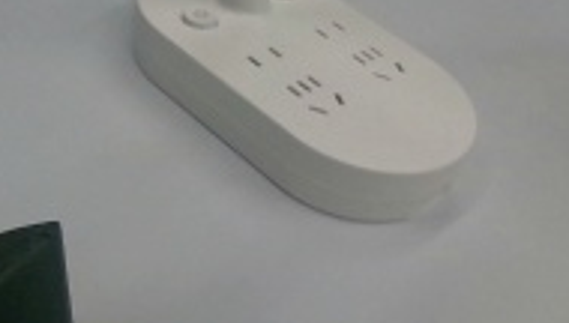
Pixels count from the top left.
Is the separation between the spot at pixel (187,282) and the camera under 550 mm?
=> Yes
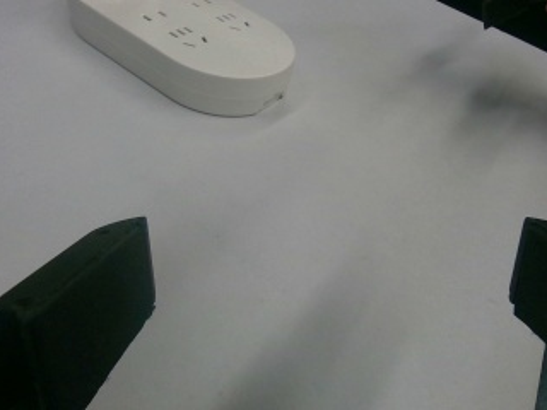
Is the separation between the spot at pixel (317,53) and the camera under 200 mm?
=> No
